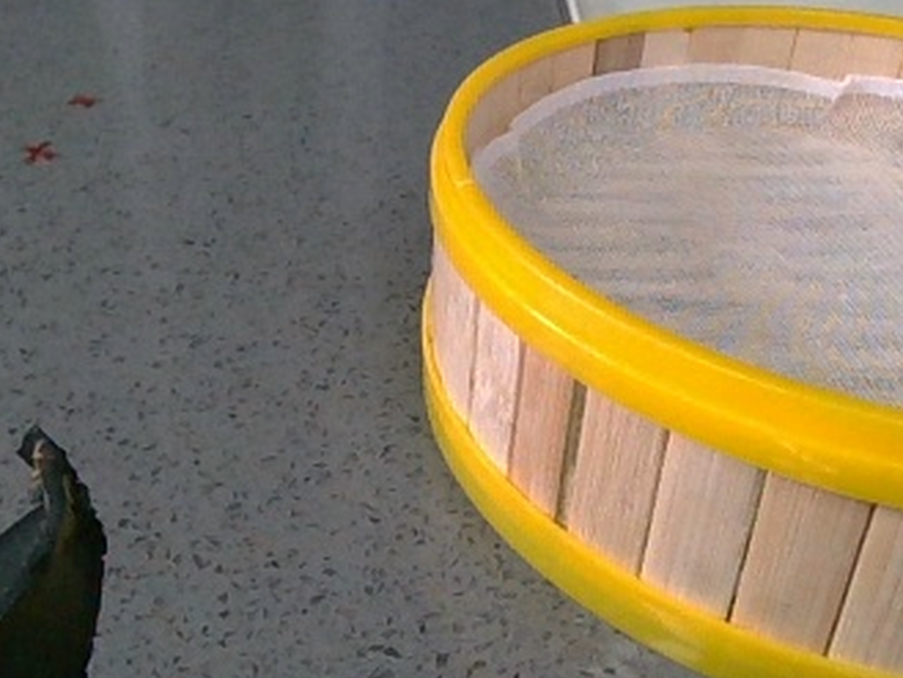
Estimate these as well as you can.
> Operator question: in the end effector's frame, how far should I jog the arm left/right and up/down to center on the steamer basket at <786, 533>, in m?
0.049 to the right, then 0.060 down
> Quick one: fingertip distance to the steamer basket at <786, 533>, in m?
0.101
